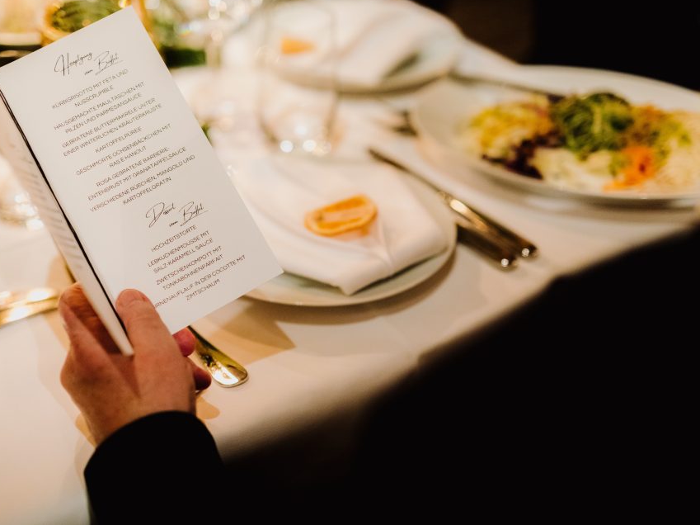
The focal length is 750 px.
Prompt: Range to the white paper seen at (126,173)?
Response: It's about 44.4 cm away.

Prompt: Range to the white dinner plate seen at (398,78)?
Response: It's about 87.5 cm away.

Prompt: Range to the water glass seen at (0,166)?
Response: It's about 70.8 cm away.

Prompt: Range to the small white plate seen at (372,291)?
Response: It's about 56.6 cm away.

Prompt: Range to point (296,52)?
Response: It's about 92.5 cm away.

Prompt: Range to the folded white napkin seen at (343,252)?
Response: It's about 57.3 cm away.

